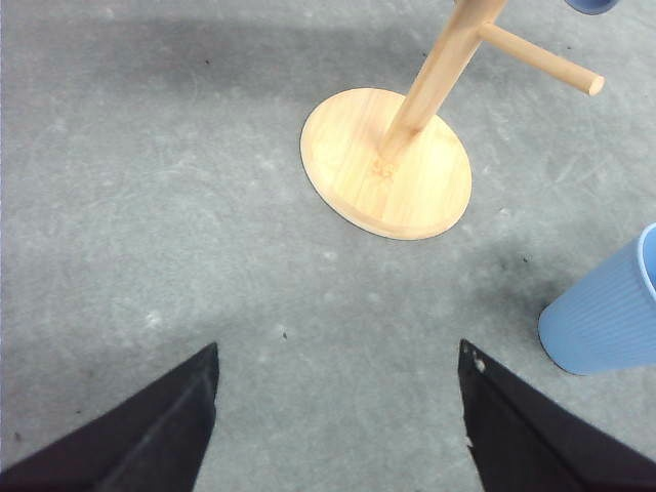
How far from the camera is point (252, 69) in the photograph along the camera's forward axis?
408 mm

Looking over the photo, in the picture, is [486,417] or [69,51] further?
[69,51]

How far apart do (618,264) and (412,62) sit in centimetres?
29.6

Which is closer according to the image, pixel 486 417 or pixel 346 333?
pixel 486 417

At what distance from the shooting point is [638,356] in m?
0.291

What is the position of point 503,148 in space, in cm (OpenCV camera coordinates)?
(16.0, -9.6, 46.1)

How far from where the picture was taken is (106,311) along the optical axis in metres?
0.277

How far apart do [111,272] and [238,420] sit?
120 mm

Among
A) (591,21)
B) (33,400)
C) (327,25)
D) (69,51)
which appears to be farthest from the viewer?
(591,21)

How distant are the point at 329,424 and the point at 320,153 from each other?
0.666ft

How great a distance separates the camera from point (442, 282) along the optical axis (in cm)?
36.0

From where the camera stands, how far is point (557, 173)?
1.525ft

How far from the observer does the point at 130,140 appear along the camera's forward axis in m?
0.337

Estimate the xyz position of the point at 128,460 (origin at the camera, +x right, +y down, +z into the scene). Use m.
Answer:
(-0.036, 0.036, 0.078)

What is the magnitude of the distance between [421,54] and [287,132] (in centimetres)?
19.9

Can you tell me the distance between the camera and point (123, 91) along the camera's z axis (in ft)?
1.168

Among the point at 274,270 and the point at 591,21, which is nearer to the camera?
the point at 274,270

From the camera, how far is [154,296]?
0.289m

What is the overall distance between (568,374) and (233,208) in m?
0.279

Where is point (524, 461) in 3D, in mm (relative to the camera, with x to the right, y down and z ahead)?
(35, 42, 90)

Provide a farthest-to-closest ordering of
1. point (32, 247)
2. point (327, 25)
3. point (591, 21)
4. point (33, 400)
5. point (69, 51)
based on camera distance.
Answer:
point (591, 21)
point (327, 25)
point (69, 51)
point (32, 247)
point (33, 400)

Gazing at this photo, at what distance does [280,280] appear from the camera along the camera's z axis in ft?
1.049

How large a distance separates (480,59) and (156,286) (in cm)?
42.3
